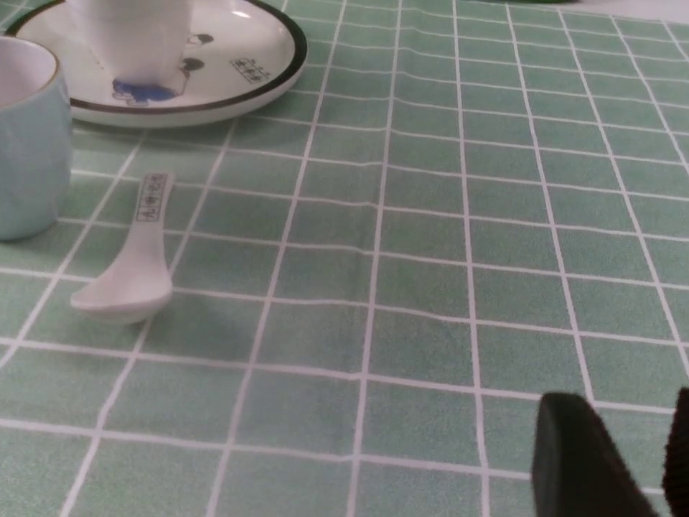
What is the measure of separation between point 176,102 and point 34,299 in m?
0.167

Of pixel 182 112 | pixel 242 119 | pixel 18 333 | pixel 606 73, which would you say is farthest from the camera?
pixel 606 73

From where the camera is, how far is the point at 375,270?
1.042 ft

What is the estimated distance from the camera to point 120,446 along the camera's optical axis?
24.3cm

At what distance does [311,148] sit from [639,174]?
0.201 m

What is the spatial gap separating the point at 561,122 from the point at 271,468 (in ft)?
1.016

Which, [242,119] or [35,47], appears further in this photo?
[242,119]

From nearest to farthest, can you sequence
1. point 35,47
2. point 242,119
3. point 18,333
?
point 18,333 < point 35,47 < point 242,119

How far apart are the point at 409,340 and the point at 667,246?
16.1cm

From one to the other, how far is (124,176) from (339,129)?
0.427 ft

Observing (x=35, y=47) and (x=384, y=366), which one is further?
(x=35, y=47)

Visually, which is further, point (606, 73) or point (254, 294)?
point (606, 73)

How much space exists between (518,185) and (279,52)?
0.646ft

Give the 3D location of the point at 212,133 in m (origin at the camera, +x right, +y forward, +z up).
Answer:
(-0.079, 0.402, 0.076)

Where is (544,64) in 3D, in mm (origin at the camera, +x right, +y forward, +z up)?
(154, 496, 149)

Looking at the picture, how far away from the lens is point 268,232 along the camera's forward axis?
1.104 ft

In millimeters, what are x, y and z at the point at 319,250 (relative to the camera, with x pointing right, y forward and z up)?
(-13, 327, 4)

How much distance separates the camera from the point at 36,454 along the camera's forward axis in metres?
0.240

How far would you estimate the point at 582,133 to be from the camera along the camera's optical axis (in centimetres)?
42.4

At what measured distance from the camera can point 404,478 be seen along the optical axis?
0.236 metres

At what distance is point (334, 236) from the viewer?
0.336m

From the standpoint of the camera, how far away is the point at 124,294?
10.87 inches

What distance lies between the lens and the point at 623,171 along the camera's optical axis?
0.392 meters
